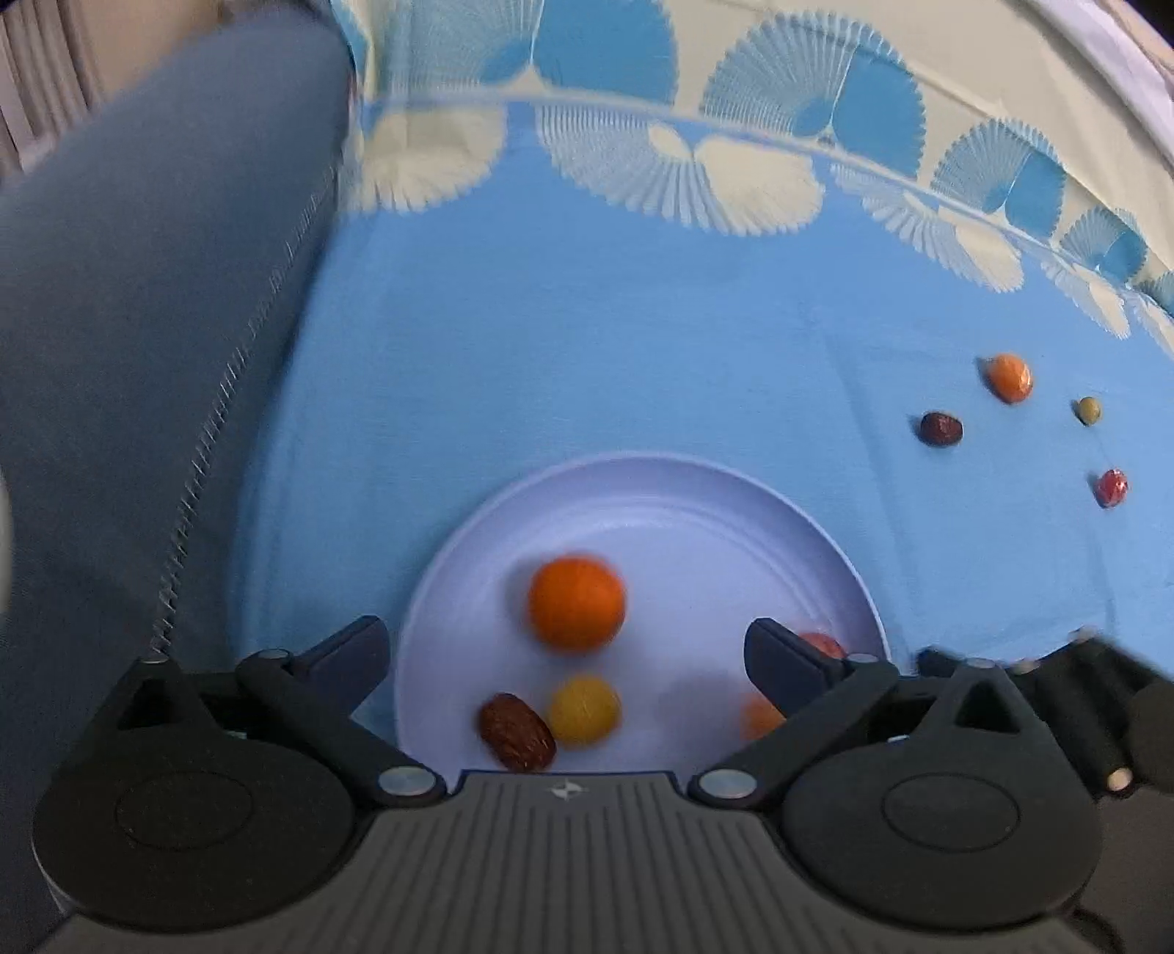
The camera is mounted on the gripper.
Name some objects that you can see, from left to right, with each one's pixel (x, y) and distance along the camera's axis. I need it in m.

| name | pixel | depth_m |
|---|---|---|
| brown date | [519, 740] | 0.180 |
| orange fruit | [576, 603] | 0.192 |
| yellow round fruit | [584, 709] | 0.183 |
| purple plate | [702, 550] | 0.236 |
| red fruit | [825, 643] | 0.205 |
| brown date | [935, 428] | 0.288 |
| orange fruit | [1008, 376] | 0.315 |

